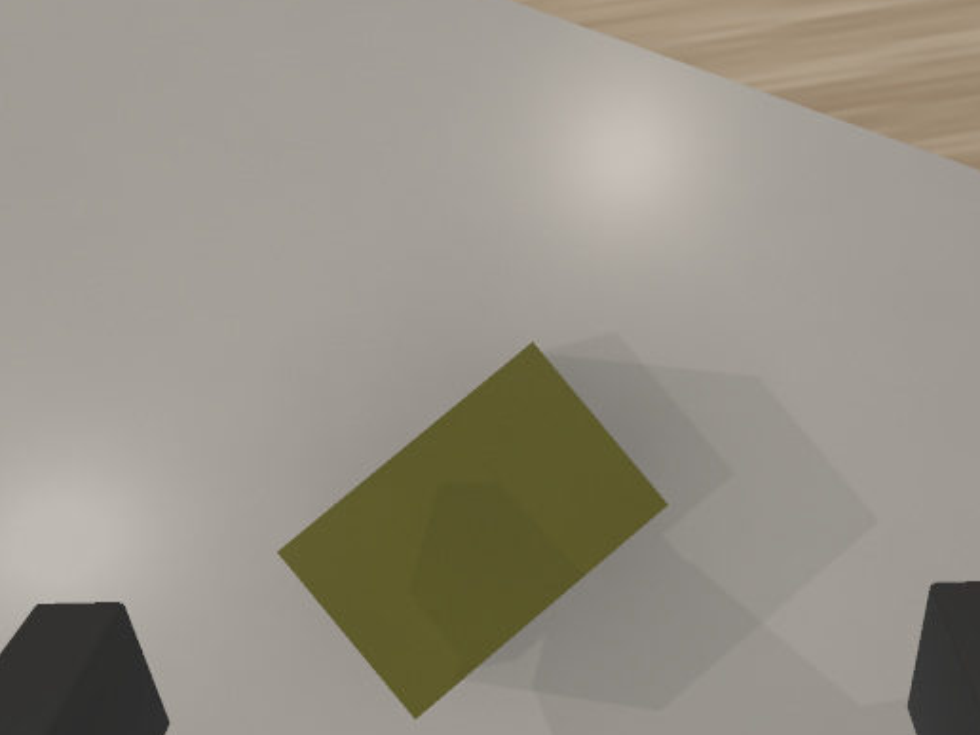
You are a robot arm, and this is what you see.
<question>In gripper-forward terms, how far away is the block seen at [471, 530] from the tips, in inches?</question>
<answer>2.1 inches</answer>
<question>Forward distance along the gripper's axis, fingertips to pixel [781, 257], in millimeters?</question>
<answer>106 millimeters</answer>
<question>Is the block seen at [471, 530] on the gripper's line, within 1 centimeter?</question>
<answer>no</answer>
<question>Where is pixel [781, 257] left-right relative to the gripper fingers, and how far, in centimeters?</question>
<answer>4.3 centimeters to the right</answer>
